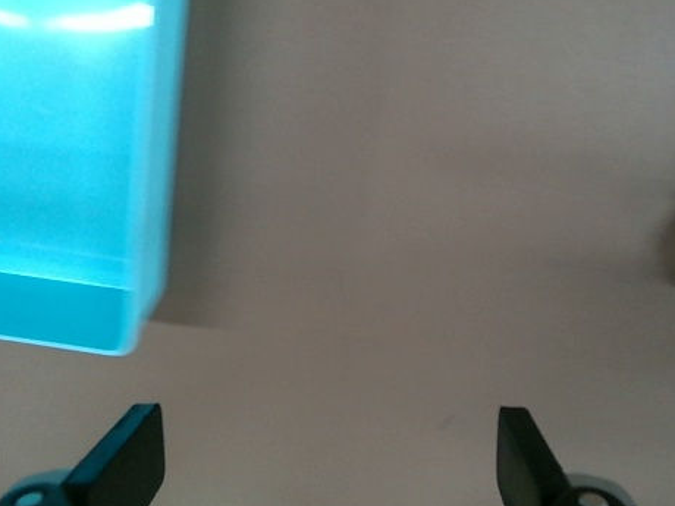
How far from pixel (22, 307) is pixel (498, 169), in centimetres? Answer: About 42.2 cm.
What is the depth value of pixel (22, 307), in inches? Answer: That's 19.1 in.
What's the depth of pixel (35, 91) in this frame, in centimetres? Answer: It's 48.4 cm away.
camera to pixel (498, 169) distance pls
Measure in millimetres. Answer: Its depth is about 497 mm.
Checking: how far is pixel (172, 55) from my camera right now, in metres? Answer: Roughly 0.448 m.
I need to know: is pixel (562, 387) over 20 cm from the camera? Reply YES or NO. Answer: YES
